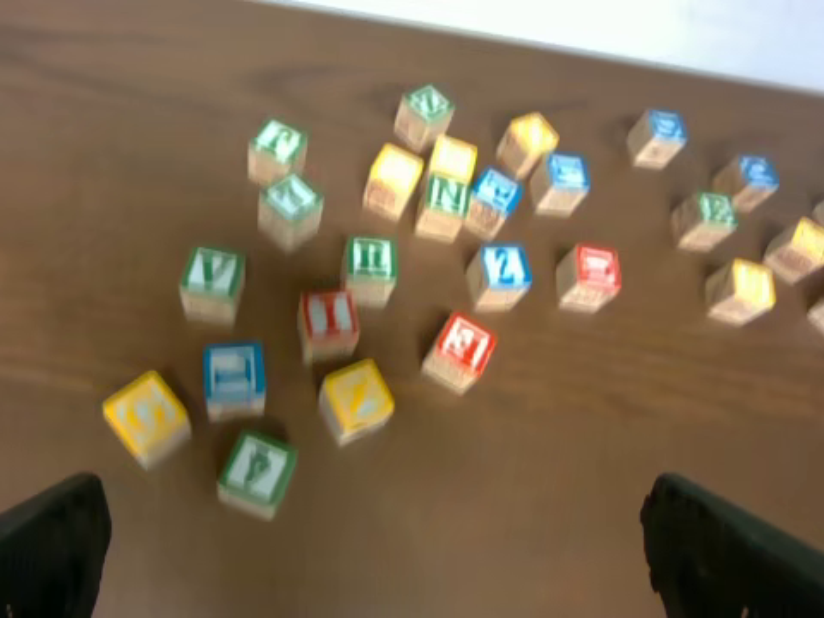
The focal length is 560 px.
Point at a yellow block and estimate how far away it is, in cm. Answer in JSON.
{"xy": [454, 160], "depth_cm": 38.7}
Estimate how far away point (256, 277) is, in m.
0.35
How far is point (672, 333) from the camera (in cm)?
39.4
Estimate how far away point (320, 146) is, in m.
0.41
